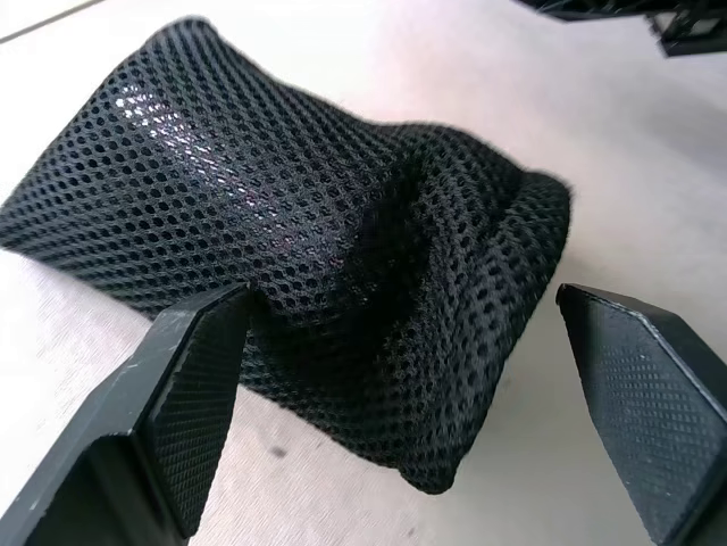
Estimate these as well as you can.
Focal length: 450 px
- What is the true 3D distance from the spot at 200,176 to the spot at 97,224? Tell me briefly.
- The estimated distance from the spot at 97,224 to the spot at 200,176 is 0.032 m.
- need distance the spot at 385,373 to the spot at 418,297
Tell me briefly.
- A string stretched from the spot at 385,373 to the spot at 418,297 would measure 0.018 m.
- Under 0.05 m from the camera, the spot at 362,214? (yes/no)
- no
